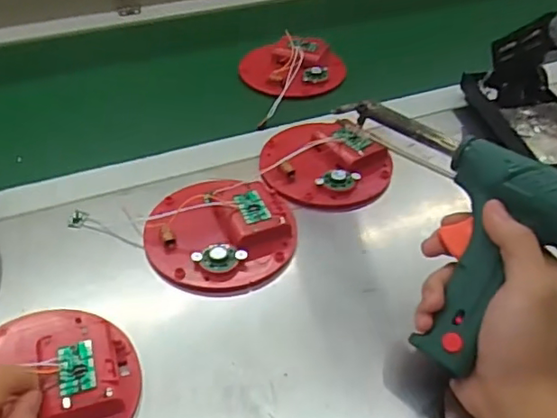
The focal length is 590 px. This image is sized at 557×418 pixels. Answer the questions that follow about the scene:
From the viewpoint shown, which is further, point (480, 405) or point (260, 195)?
point (260, 195)

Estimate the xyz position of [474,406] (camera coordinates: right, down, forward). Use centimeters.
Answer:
(12.0, 12.1, 36.1)

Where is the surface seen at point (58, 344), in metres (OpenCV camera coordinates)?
(-0.143, 0.088, 0.382)

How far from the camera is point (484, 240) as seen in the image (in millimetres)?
374

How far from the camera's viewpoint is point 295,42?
716 millimetres

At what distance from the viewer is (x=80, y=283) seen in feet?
1.513

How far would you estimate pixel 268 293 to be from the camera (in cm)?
44.9

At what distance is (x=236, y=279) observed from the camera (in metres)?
0.450

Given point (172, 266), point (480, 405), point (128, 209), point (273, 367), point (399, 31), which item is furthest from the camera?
point (399, 31)

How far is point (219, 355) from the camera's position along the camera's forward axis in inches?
15.88

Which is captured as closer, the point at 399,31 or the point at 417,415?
the point at 417,415

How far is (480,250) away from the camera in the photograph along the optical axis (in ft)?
1.229

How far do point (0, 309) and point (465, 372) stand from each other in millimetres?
333

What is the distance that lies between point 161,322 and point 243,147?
0.217 metres

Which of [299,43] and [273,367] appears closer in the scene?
[273,367]

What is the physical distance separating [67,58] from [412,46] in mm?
470

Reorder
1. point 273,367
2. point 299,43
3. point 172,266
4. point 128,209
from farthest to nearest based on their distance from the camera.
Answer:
point 299,43 > point 128,209 > point 172,266 > point 273,367

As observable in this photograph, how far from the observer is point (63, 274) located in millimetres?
466

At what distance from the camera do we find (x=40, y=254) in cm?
47.6

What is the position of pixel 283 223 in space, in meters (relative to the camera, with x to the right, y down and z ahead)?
(0.004, 0.012, 0.473)

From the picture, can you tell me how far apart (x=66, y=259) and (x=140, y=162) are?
126 millimetres

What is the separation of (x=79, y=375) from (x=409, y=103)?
47.9 cm

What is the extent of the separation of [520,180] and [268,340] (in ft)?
0.656
